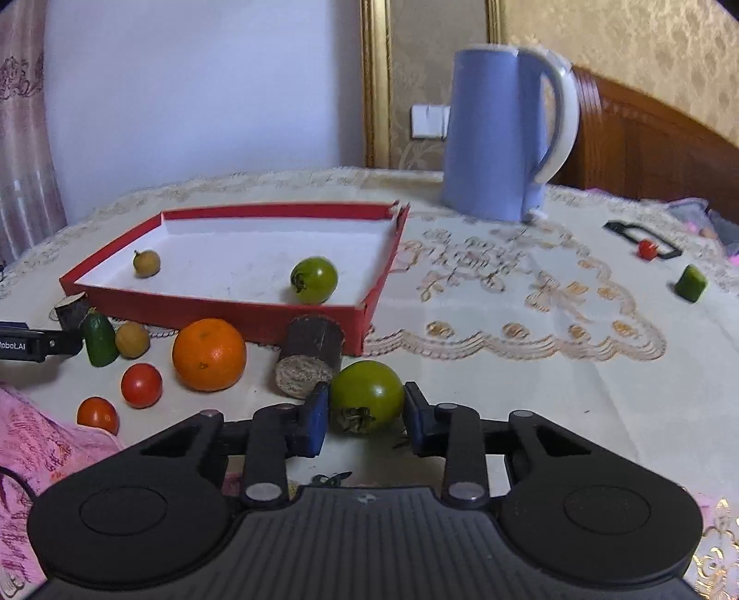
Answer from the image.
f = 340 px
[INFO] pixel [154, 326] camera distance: 9.1 in
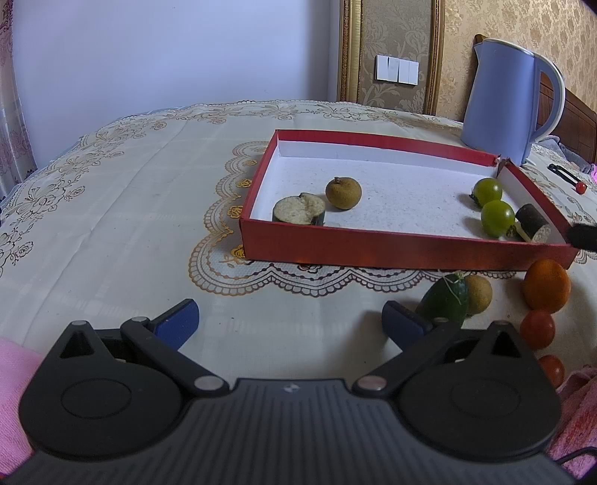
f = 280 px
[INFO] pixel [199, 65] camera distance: 29.1 in
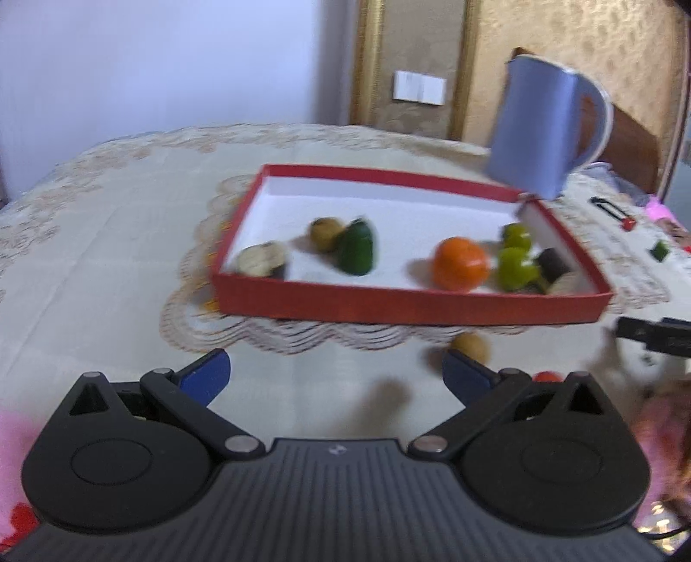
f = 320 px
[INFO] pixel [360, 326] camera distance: 7.7 in
